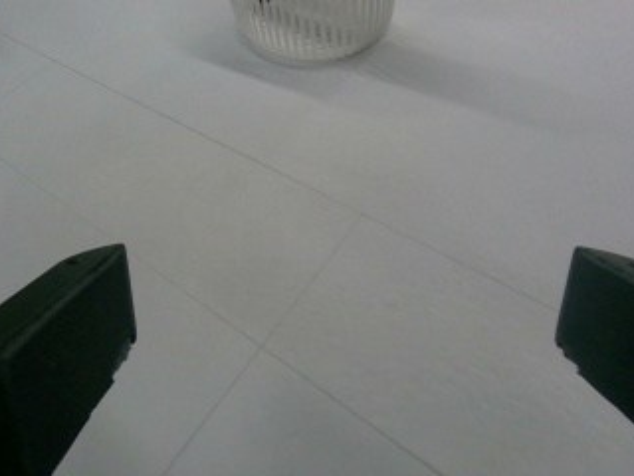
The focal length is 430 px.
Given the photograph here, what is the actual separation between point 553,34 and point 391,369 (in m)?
0.271

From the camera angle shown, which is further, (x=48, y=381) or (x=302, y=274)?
(x=302, y=274)

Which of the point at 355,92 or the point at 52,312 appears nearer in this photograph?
the point at 52,312

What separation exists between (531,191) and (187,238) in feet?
0.647

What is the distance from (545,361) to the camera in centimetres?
19.6

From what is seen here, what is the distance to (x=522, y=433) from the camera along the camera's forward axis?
18.2cm

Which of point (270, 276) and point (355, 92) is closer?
point (270, 276)

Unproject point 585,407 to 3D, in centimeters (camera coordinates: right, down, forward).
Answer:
(11.4, 7.2, 18.5)

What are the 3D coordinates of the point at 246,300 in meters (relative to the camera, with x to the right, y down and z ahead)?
(-0.037, 0.032, 0.224)

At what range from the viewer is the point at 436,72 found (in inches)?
11.88

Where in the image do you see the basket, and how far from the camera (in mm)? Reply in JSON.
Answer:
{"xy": [314, 28], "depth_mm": 291}

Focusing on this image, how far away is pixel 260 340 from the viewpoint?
0.212 m

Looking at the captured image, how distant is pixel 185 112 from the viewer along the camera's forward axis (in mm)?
305

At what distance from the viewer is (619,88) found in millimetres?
279

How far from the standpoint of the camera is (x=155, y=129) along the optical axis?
0.298 metres

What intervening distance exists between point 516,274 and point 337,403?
109mm

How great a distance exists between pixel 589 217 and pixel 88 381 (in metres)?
0.247

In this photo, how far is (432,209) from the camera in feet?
0.798
